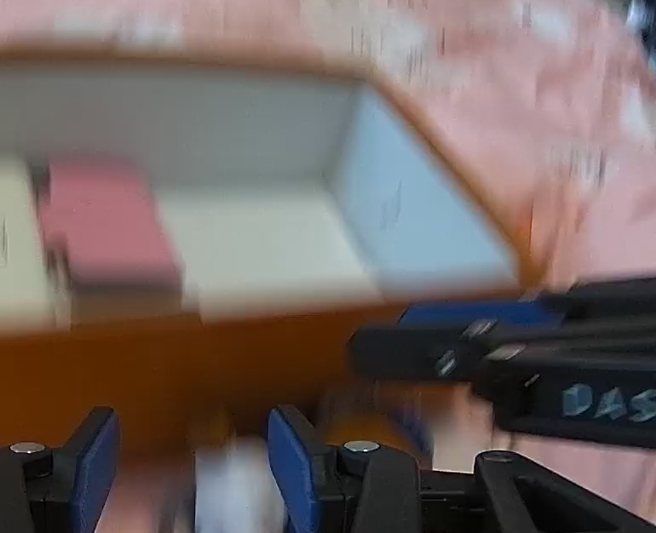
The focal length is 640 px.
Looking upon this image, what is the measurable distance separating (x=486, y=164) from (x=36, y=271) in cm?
38.7

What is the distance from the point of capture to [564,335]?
0.142 m

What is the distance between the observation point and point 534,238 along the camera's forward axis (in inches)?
21.04

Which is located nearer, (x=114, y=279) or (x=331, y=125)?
(x=114, y=279)

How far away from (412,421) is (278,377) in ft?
0.307

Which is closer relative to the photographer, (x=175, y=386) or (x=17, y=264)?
(x=175, y=386)

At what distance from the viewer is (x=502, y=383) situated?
0.141 meters

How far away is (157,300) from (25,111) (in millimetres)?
145

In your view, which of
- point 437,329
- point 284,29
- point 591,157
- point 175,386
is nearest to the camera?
point 437,329

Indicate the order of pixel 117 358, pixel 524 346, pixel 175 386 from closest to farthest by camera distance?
pixel 524 346 → pixel 117 358 → pixel 175 386

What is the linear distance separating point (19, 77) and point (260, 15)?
26.8 centimetres

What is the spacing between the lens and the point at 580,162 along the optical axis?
66.1 cm

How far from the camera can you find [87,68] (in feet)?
1.130

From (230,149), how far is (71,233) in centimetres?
14.1

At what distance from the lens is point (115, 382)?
21.7 centimetres

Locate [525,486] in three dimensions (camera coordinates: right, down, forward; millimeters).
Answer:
(32, 34, 93)

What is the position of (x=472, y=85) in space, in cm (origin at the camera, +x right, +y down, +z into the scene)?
(17.4, -20.8, 71.4)

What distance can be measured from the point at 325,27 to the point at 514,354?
56.5 centimetres

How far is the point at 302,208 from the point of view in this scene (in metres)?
0.485

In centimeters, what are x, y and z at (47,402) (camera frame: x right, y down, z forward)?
(-9.9, 4.9, 20.9)

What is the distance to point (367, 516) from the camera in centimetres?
8.3

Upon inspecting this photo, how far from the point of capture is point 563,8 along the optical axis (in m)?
1.133

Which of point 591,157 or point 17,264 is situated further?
point 591,157
